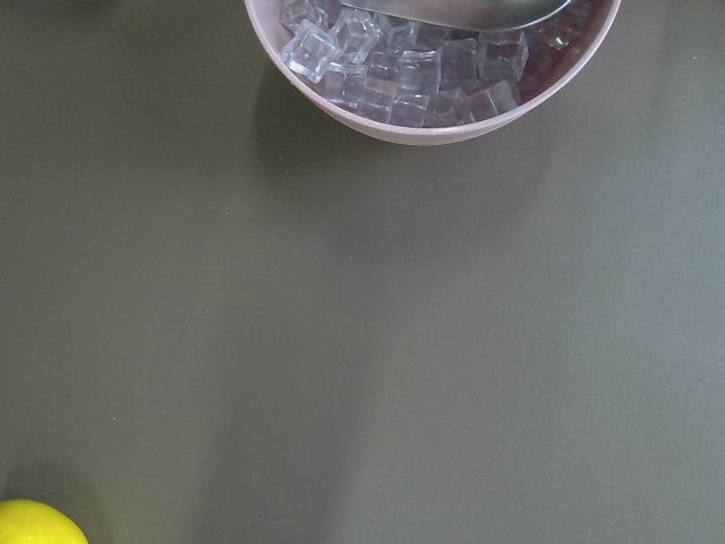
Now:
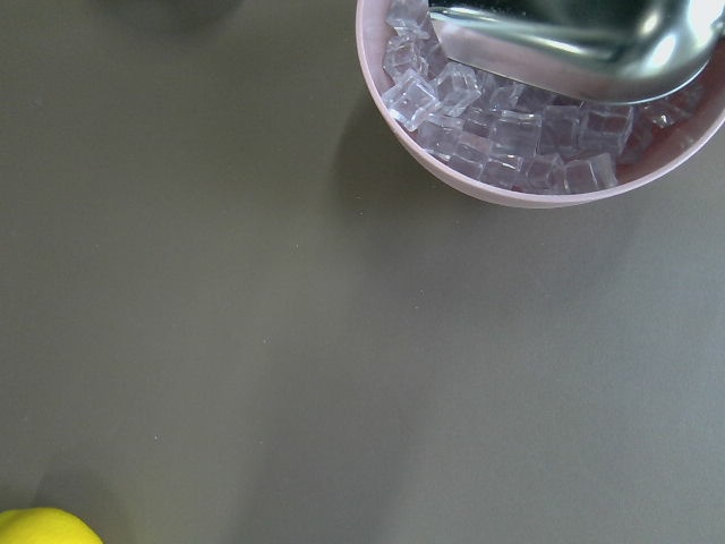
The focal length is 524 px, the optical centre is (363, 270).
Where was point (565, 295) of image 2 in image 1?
[491, 226]
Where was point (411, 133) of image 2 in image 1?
[315, 84]
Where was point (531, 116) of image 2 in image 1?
[432, 53]
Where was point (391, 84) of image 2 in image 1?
[291, 37]
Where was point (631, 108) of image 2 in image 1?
[522, 32]
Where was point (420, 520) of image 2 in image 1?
[379, 457]
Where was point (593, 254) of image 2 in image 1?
[512, 183]
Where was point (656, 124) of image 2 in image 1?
[553, 47]
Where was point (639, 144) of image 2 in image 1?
[539, 69]
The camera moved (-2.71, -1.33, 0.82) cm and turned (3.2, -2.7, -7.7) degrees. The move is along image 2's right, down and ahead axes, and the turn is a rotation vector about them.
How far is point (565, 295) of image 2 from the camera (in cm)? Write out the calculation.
In image 1: (491, 226)
Lens distortion: small
Corrected for the turn = (491, 226) rotated by (-3.2, 2.7, 7.7) degrees = (520, 274)
Shift in x = 520 - 565 = -45 px
Pixels from centre = 520 - 363 = 157 px
Depth = (focal length * move right - pixels from centre * move ahead) / shift = (524 * (-2.71) - 157 * 0.82) / (-45) = (-1420.04 - 128.74) / (-45) = -1548.78 / (-45) = 34.4 cm
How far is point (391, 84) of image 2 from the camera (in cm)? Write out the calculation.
In image 1: (291, 37)
Lens distortion: small
Corrected for the turn = (291, 37) rotated by (-3.2, 2.7, 7.7) degrees = (346, 66)
Shift in x = 346 - 391 = -45 px
Pixels from centre = 346 - 363 = -17 px
Depth = (focal length * move right - pixels from centre * move ahead) / shift = (524 * (-2.71) - (-17) * 0.82) / (-45) = (-1420.04 - (-13.94)) / (-45) = -1406.1 / (-45) = 31.2 cm
